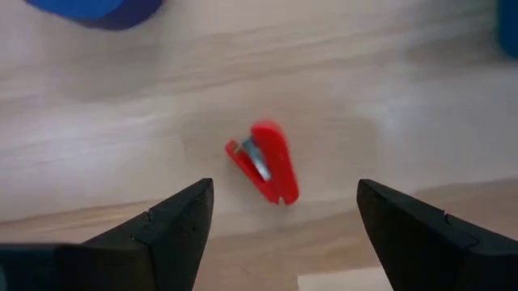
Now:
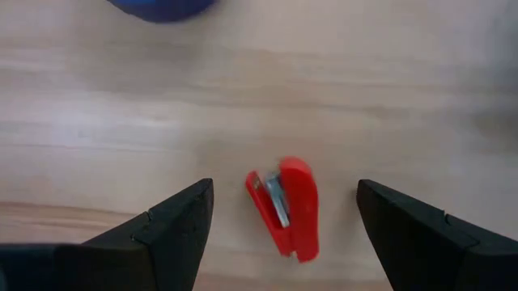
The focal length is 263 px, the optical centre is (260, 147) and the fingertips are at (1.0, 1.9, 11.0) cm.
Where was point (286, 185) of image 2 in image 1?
[259, 143]
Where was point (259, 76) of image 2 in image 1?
[216, 58]
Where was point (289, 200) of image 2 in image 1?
[264, 155]
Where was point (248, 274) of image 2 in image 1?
[248, 228]
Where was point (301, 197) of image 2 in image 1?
[273, 150]
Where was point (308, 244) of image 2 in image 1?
[289, 187]
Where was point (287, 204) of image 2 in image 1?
[264, 158]
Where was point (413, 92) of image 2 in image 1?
[352, 41]
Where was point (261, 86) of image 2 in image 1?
[220, 66]
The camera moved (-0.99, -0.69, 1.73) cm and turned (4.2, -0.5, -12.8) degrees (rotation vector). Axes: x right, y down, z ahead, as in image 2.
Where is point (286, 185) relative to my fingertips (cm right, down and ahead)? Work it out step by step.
In image 1: (259, 143)
Lens distortion: small
Without the rotation = (259, 143) rotated by (-4.2, 0.5, 12.8) degrees = (260, 162)
Parallax in x = 260 - 286 = -26 px
Pixels from centre = 260 - 260 = 0 px
Depth = (focal length * move right - pixels from centre * move ahead) / parallax = (263 * (-0.99) - 0 * 1.73) / (-26) = (-260.37 - 0) / (-26) = -260.37 / (-26) = 10.0 cm
Right of the camera = (x - centre x) * depth / focal length = (286 - 260) * 10.0 / 263 = 1.0 cm
Down from the camera = (y - centre y) * depth / focal length = (185 - 147) * 10.0 / 263 = 1.4 cm
From the fingertips = (right, down, depth) - fingertips = (1.0, 1.4, 10.0) - (1.0, 1.9, 11.0) = (0.0, -0.5, -1.0) cm
If I closed now, would that point be between the fingertips? yes
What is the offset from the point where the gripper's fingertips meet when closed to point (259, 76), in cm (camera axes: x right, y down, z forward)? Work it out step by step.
In image 1: (216, 58)
Lens distortion: small
Without the rotation = (216, 58) rotated by (-4.2, 0.5, 12.8) degrees = (238, 72)
Parallax in x = 238 - 259 = -21 px
Pixels from centre = 238 - 260 = -22 px
Depth = (focal length * move right - pixels from centre * move ahead) / parallax = (263 * (-0.99) - (-22) * 1.73) / (-21) = (-260.37 - (-38.06)) / (-21) = -222.31 / (-21) = 10.6 cm
Right of the camera = (x - centre x) * depth / focal length = (259 - 260) * 10.6 / 263 = 0.0 cm
Down from the camera = (y - centre y) * depth / focal length = (76 - 147) * 10.6 / 263 = -2.9 cm
From the fingertips = (right, down, depth) - fingertips = (0.0, -2.9, 10.6) - (1.0, 1.9, 11.0) = (-1.0, -4.8, -0.4) cm
If I closed now, would that point be between the fingertips? no
